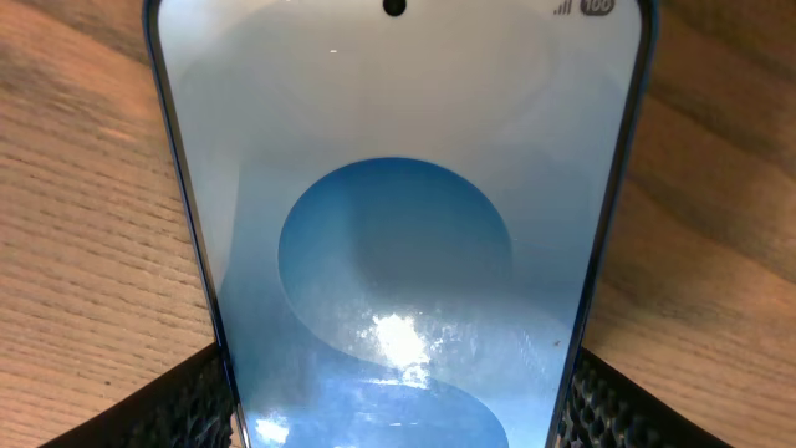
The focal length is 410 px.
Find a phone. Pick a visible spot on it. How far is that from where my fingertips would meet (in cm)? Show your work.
Where the fingertips would meet: pixel (396, 367), depth: about 9.5 cm
Phone: pixel (402, 130), depth: about 6.5 cm
Ahead = object depth - fingertip depth = 6.5 - 9.5 = -3.0 cm
Right of the fingertips: about 0.1 cm
Down from the fingertips: about -4.9 cm
Distance = sqrt(ahead^2 + right^2 + down^2) = sqrt((-3.0)^2 + 0.1^2 + (-4.9)^2) = 5.7 cm
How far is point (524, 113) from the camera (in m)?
0.064
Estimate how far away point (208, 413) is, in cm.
8.2
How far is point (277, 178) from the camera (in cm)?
7.0
